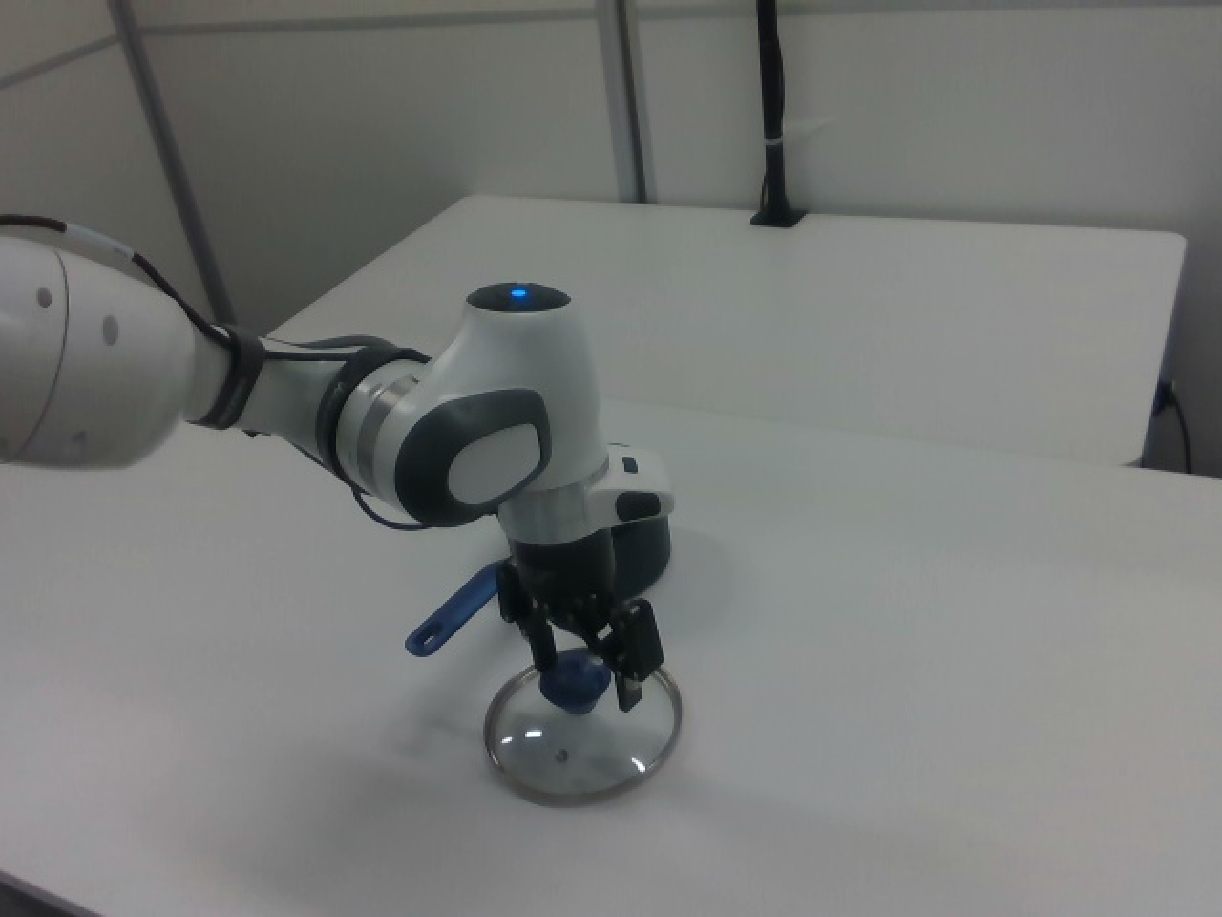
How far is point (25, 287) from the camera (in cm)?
53.0
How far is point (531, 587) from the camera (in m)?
0.857
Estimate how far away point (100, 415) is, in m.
0.556
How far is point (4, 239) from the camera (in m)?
0.546
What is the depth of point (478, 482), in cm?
72.9
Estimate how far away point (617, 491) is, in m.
0.816
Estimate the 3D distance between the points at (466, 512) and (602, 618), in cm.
17.5
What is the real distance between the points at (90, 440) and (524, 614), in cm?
45.0
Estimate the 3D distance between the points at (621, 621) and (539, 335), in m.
0.230
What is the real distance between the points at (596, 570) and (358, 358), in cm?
23.0
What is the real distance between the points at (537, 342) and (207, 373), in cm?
20.4
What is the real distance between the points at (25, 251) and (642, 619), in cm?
48.3
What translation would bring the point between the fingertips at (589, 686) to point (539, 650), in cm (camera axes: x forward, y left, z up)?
0.9, 4.1, 2.8
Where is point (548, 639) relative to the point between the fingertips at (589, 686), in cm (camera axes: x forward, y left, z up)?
1.6, 3.3, 3.6
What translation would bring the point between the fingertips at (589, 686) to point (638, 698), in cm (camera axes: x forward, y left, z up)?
-3.8, -3.9, -0.1
